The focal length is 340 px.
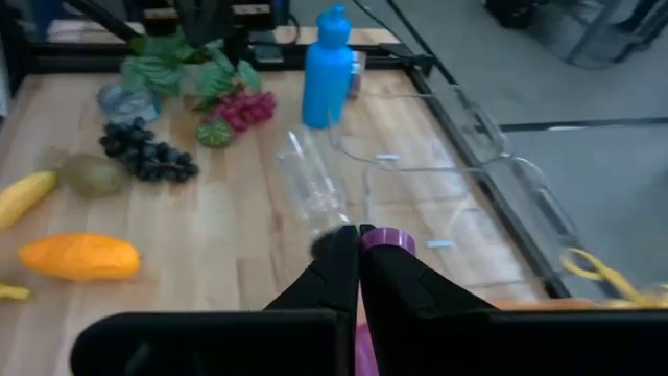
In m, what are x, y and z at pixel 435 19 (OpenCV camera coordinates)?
(0.977, -1.580, 3.149)

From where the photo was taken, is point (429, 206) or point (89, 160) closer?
point (89, 160)

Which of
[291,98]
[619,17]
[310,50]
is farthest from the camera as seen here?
[619,17]

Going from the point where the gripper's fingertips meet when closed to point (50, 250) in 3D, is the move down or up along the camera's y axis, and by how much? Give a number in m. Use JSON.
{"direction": "down", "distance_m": 0.046}

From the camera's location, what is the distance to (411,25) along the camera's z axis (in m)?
2.979

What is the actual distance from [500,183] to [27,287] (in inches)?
25.79

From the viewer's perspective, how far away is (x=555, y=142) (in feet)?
7.320

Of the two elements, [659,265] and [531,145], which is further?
[531,145]

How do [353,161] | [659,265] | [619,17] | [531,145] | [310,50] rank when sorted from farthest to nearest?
[619,17]
[531,145]
[659,265]
[353,161]
[310,50]

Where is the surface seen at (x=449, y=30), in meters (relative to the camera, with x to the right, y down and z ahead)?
(1.062, -1.417, 3.030)

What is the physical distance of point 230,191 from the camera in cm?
49.2

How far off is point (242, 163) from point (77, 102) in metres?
0.300

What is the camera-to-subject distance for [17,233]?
1.332ft

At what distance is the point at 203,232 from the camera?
44.5cm

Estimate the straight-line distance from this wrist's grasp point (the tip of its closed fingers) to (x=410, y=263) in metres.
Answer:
0.034

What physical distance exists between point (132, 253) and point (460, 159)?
0.530 metres

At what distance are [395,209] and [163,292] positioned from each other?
33.0 cm

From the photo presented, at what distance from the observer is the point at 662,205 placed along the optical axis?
6.541 feet

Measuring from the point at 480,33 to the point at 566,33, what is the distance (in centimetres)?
72.4

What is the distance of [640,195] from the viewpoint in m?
2.020

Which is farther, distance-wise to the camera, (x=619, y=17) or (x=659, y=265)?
(x=619, y=17)

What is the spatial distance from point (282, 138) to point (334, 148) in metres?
0.090

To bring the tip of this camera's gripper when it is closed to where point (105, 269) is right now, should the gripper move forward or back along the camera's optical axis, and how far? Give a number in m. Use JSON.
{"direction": "forward", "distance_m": 0.249}

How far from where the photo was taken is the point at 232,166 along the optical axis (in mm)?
522

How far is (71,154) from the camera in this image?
48.8 centimetres

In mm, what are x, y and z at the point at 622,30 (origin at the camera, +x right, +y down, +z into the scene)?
(2616, -1413, 3013)

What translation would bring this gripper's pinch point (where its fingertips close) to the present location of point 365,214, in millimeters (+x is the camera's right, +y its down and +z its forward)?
(41, 20, 394)
